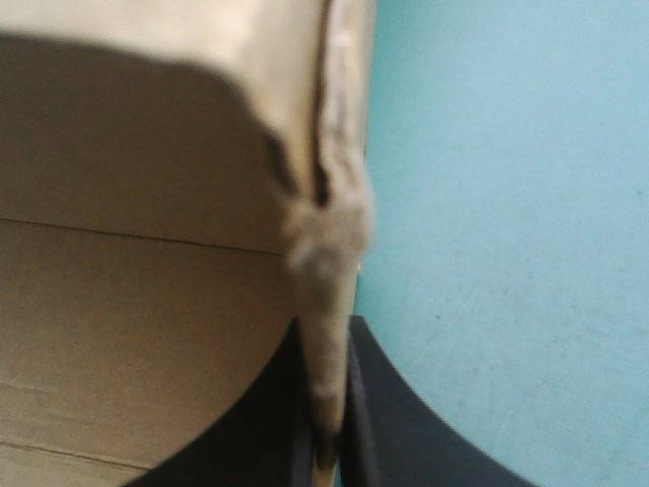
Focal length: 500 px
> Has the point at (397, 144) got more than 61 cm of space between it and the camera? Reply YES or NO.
NO
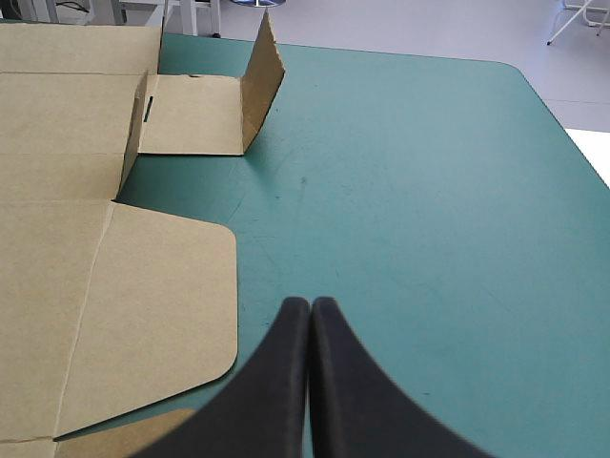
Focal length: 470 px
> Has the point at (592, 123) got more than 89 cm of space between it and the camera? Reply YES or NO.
YES
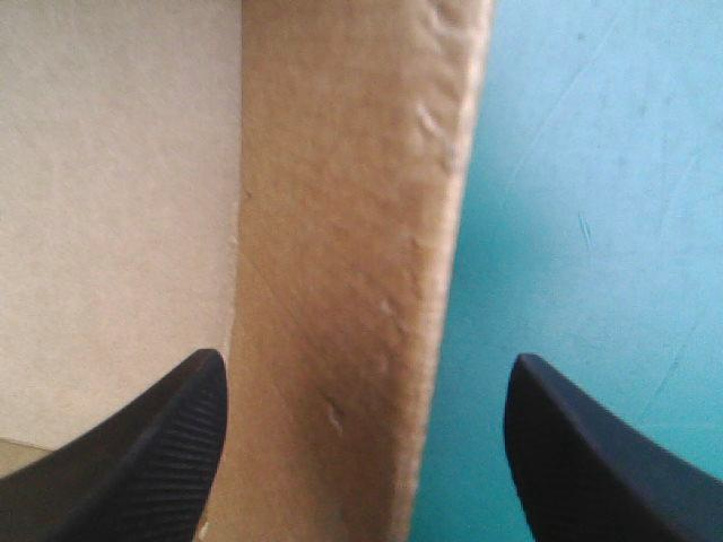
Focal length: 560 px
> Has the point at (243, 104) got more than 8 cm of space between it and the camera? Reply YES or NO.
YES
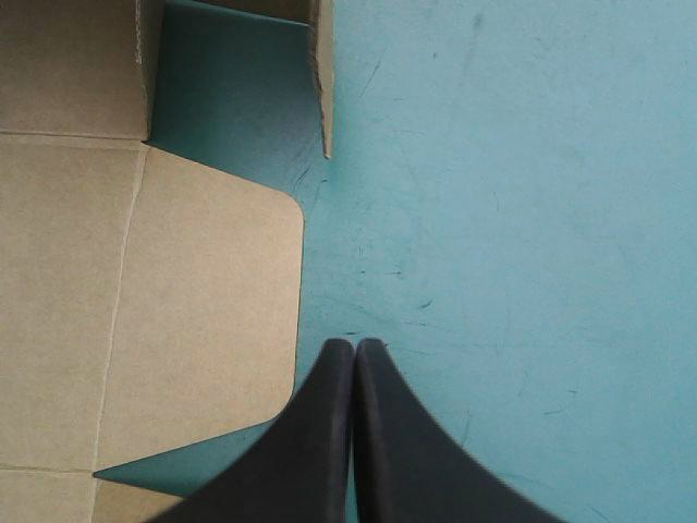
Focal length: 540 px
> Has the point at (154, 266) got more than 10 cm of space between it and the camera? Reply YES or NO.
YES
